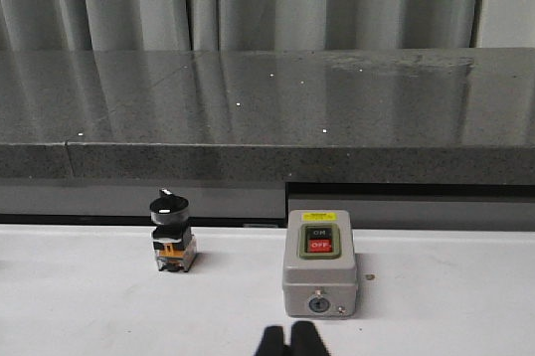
1. What's the range from the camera to the grey switch box at pixel (318, 266) in inches? Use a full sentence.
In this image, the depth of the grey switch box at pixel (318, 266) is roughly 14.6 inches.
2. Please work out how wide the grey switch box at pixel (318, 266) is. Report lengths in inches. Use a full sentence.
The width across the grey switch box at pixel (318, 266) works out to 2.2 inches.
